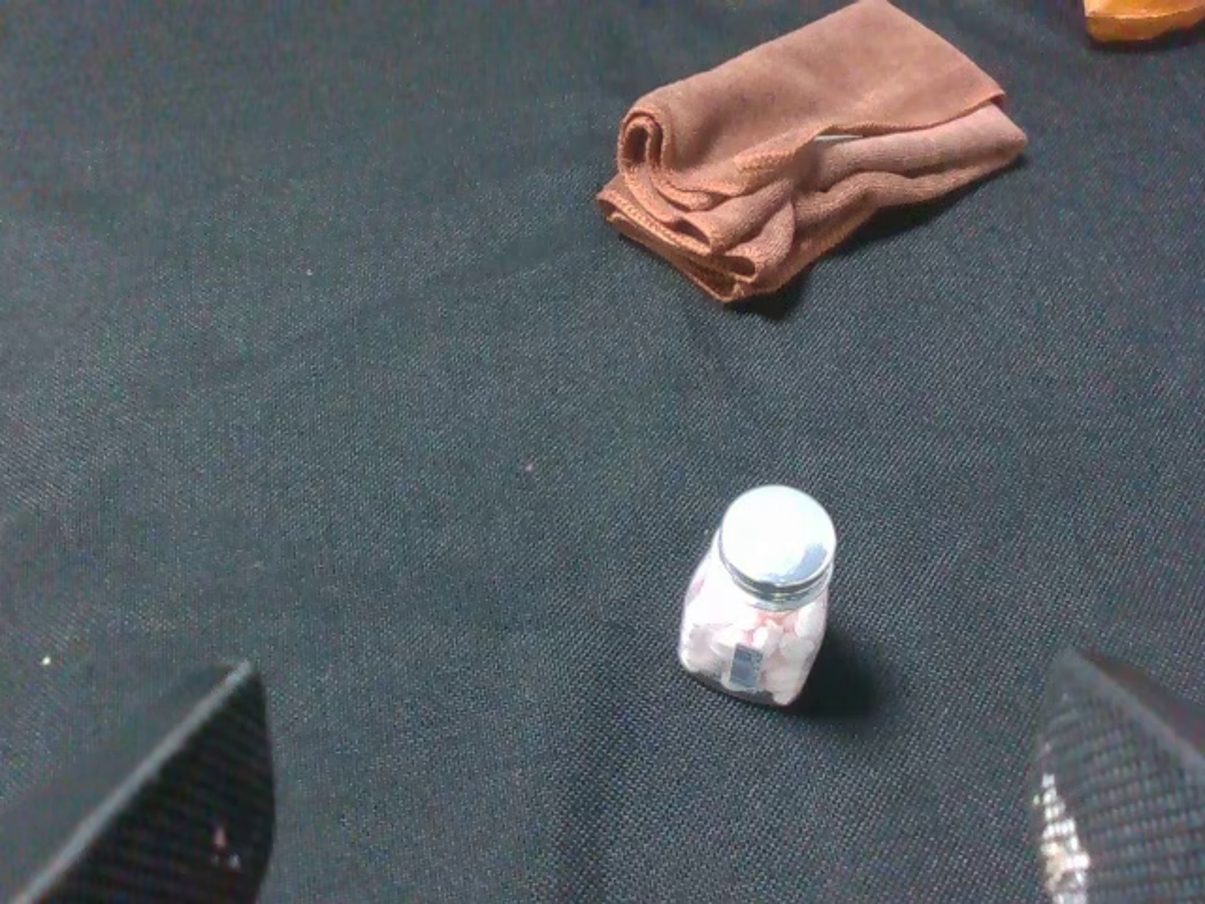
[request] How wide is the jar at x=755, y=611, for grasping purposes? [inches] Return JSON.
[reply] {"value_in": 1.5}
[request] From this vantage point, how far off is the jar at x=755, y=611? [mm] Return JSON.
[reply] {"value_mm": 310}
